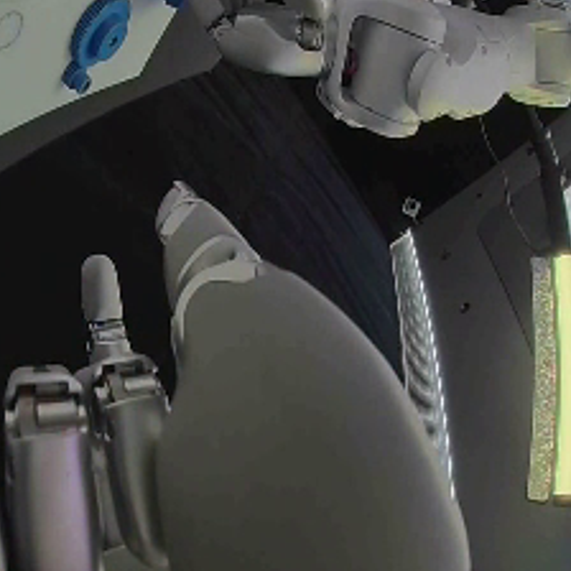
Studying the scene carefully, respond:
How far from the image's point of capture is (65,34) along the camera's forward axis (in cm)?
20.3

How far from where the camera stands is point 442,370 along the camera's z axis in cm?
180.1

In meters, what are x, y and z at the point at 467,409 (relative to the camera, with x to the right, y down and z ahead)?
(0.901, 0.442, 1.536)

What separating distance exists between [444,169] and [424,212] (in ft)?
1.127

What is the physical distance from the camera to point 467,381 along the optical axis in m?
1.638

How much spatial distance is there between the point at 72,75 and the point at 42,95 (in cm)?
3.0

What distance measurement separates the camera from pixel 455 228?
99.82 inches

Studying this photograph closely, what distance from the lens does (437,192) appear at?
2819 mm

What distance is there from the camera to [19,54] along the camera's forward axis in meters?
0.168

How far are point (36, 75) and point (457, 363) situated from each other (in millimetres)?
1972

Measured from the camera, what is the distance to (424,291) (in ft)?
7.749

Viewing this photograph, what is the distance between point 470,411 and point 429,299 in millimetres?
840

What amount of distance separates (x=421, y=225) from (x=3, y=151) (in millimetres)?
3053

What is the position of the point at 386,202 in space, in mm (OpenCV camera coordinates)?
(866, -564, 2907)

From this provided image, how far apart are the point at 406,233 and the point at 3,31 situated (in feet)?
10.168

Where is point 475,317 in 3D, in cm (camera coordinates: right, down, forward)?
(109.4, 11.8, 185.7)

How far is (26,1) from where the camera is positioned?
143mm

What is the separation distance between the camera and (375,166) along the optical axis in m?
2.815
